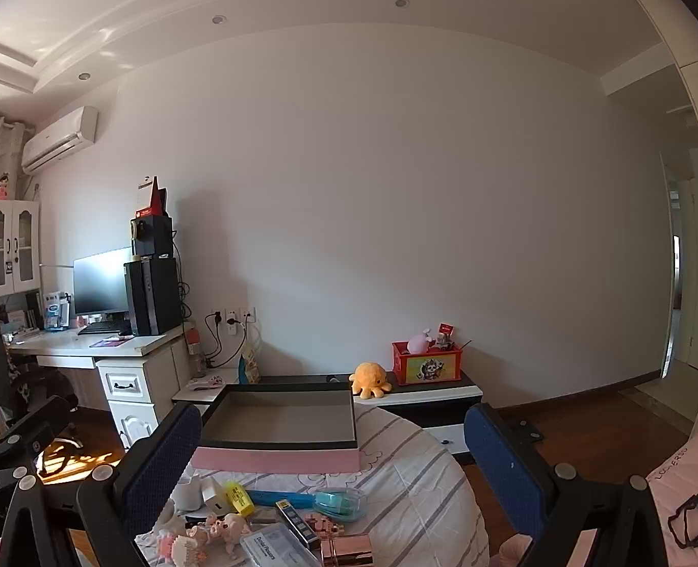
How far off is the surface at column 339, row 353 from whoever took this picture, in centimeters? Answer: 168.1 cm.
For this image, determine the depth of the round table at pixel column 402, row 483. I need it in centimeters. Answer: 38.9 cm.
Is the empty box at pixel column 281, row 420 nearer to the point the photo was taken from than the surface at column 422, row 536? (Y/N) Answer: N.
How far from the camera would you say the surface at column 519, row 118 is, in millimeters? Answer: 1648 mm.
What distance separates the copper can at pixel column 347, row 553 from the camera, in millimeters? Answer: 230 mm.
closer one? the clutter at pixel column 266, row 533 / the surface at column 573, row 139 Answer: The clutter at pixel column 266, row 533.
